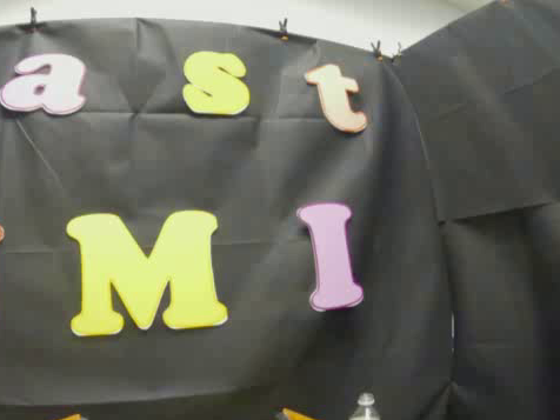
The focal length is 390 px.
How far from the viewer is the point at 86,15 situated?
1048 mm

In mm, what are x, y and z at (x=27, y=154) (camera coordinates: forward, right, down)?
(783, -590, -183)

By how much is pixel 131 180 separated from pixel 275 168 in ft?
1.24

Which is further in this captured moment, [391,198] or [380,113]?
[380,113]

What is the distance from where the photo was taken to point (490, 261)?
3.232 feet

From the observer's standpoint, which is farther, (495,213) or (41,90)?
(495,213)

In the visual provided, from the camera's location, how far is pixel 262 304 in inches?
33.31

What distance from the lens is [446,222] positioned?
3.723ft

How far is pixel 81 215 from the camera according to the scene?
0.79m

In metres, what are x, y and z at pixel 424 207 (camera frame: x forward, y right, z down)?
(1.158, 0.456, -0.026)

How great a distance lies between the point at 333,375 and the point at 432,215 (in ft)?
2.08

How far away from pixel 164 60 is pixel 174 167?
0.43 metres

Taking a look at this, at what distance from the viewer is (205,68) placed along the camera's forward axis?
109.4 centimetres

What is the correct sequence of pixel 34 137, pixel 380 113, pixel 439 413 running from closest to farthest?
pixel 34 137, pixel 439 413, pixel 380 113

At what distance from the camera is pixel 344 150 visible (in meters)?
1.14

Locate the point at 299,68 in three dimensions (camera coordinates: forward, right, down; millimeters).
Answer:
(1255, 93, -560)

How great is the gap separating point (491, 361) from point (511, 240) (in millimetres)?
382

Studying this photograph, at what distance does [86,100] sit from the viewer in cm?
90.1

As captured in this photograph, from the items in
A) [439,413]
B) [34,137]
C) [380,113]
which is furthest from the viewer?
[380,113]

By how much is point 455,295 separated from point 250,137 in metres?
0.80

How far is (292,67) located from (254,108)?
0.954 feet

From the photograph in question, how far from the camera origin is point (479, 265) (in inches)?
39.85
